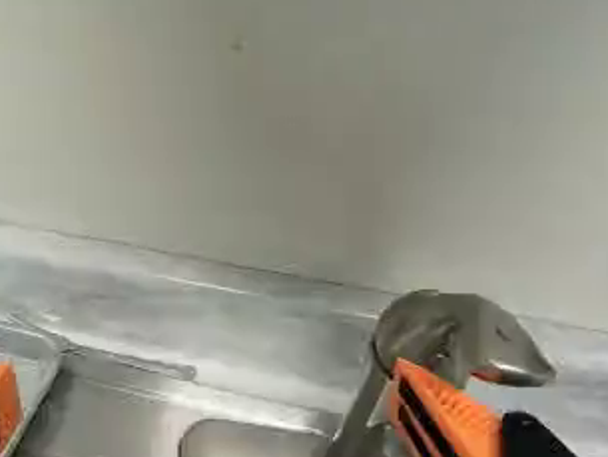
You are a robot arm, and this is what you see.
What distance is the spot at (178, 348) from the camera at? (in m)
0.397m
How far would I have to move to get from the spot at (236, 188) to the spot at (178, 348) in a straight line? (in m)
0.163m
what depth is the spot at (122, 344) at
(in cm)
39.7cm
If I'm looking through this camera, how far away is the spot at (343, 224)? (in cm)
33.8cm
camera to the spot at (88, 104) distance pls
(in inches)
11.5in
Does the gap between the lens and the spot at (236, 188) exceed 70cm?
No
